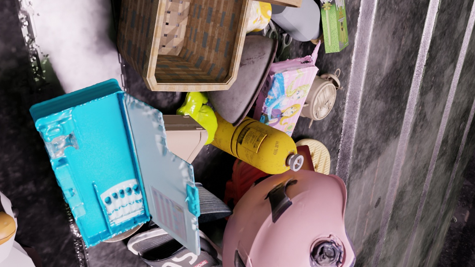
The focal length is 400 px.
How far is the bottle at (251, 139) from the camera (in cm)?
64.8
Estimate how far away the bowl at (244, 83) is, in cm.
60.9
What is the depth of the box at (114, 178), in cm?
46.5
